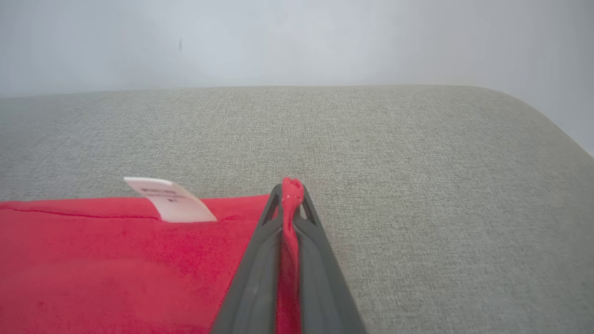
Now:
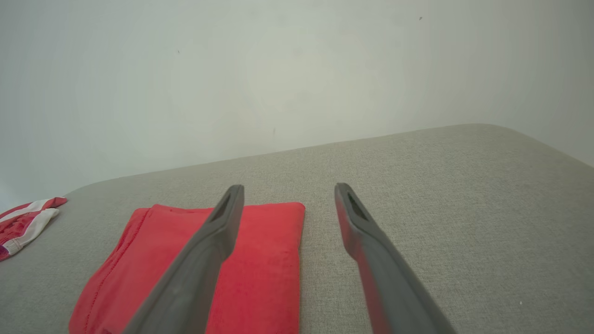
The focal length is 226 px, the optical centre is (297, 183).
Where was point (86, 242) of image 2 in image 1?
out of view
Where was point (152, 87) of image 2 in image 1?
out of view
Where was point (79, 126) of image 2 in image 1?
out of view
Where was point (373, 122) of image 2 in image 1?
[340, 55]
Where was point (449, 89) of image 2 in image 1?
[466, 18]
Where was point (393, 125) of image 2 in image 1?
[370, 65]
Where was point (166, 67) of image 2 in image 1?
out of view
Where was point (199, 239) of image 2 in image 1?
on the gripper
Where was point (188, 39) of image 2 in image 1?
out of view
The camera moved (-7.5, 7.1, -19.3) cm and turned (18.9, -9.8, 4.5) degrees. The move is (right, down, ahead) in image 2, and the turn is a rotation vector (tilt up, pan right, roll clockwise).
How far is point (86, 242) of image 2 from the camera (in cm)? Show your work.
In image 1: out of view, so can't triangulate
Depth ≈ 31.9 cm
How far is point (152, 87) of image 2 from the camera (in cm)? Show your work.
In image 1: out of view, so can't triangulate
Depth ≈ 59.9 cm
